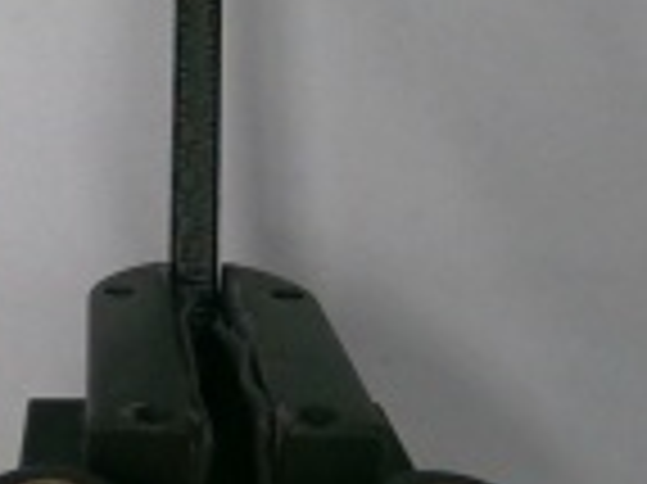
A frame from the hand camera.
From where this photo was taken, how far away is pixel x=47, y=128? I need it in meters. It's about 0.119 m away.
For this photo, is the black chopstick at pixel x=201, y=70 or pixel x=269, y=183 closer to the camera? I'd say the black chopstick at pixel x=201, y=70.
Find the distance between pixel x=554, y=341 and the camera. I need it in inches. It's about 5.1 in away.
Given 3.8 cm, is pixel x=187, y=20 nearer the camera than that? no
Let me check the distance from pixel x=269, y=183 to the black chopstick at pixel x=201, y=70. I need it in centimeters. The distance is about 3.7 cm.
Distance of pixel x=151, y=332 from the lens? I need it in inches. About 3.4 in.
